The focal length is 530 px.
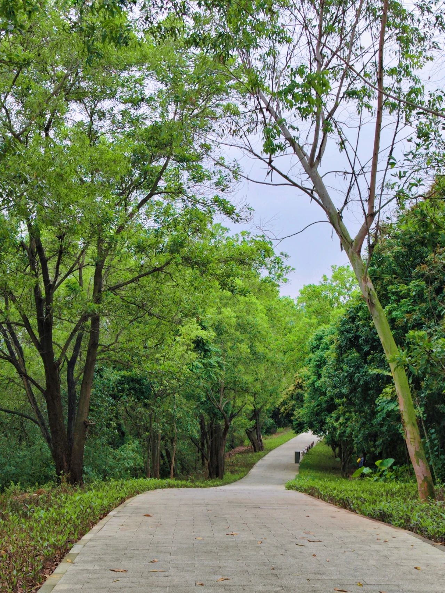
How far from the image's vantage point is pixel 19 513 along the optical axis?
7.60m

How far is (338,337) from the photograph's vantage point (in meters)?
18.7

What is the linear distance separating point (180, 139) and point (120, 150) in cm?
377

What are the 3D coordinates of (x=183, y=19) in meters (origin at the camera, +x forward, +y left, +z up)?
(7.00, 0.52, 3.69)

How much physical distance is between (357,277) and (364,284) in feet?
0.82

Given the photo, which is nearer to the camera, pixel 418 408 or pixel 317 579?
pixel 317 579

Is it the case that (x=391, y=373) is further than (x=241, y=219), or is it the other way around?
(x=241, y=219)

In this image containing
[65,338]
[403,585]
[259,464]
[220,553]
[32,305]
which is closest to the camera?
[403,585]

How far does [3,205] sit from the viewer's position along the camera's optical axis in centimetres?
753

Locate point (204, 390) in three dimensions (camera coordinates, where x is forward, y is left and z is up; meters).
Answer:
(24.56, 0.82, -4.41)

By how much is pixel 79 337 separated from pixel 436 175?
10566 millimetres

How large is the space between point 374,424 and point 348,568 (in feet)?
43.1

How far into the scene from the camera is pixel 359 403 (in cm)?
1766

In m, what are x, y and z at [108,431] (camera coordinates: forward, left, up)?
(18.72, 4.04, -4.81)

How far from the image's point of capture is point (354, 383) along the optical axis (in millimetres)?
17297

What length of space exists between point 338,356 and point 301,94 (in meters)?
12.8

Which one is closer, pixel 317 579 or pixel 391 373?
pixel 317 579

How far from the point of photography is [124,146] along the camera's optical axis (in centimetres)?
1214

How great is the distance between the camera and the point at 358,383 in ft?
56.1

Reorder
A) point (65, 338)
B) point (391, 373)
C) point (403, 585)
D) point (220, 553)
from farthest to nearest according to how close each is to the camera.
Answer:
point (65, 338) > point (391, 373) > point (220, 553) > point (403, 585)

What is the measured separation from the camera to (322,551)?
541cm

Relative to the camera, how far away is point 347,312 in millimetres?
18297

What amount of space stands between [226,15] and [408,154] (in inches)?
137
